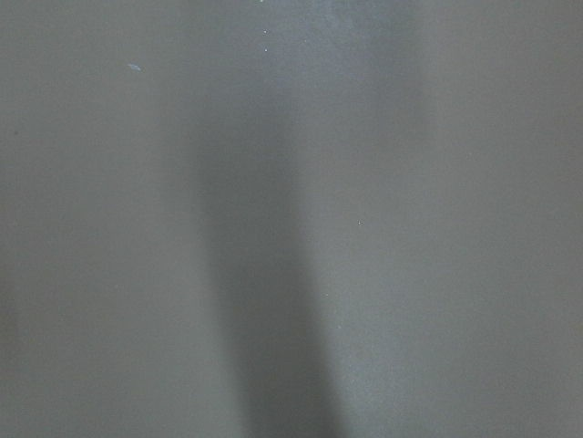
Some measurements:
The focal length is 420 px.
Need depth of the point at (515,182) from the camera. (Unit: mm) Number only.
375
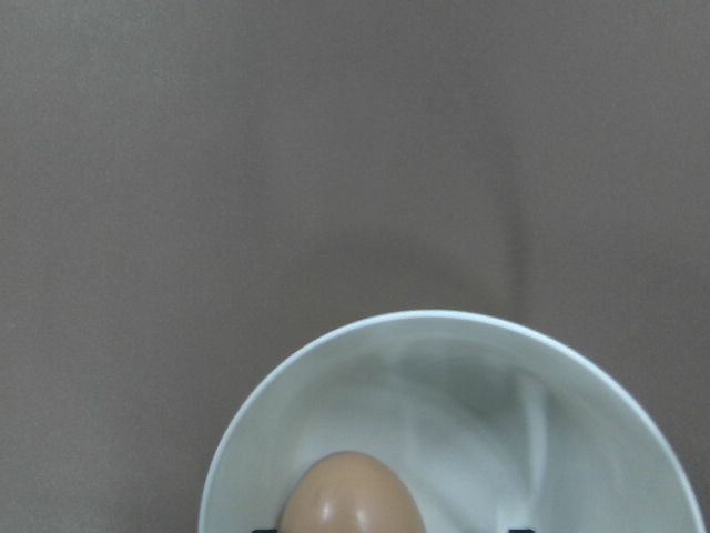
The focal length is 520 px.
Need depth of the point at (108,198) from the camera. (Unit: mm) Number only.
192
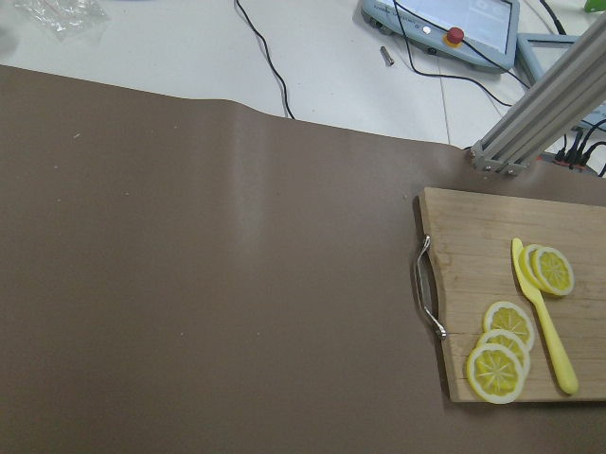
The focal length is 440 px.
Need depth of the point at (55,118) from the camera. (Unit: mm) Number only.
466
